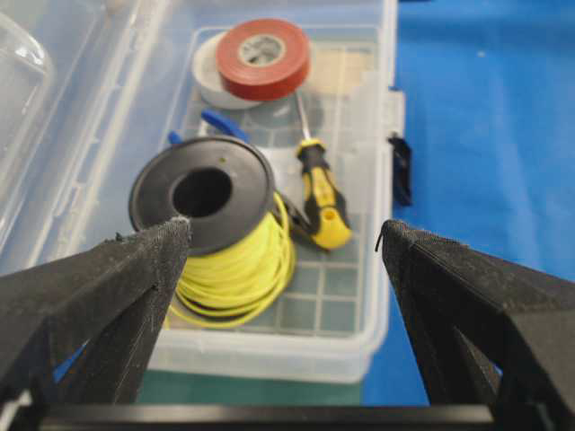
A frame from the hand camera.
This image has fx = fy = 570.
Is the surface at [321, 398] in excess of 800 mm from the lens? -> No.
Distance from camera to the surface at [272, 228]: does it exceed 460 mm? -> No.
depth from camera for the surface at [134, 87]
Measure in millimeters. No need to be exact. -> Somewhere near 404 mm.
